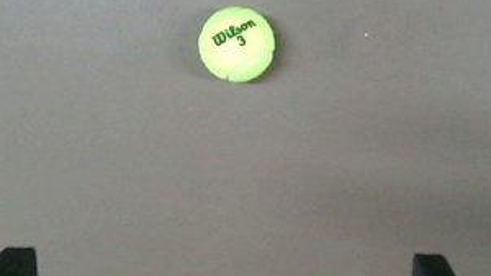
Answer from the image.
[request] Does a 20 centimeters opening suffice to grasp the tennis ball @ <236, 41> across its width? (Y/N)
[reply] Y.
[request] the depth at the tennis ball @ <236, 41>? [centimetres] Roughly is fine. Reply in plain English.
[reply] 56 centimeters, roughly.
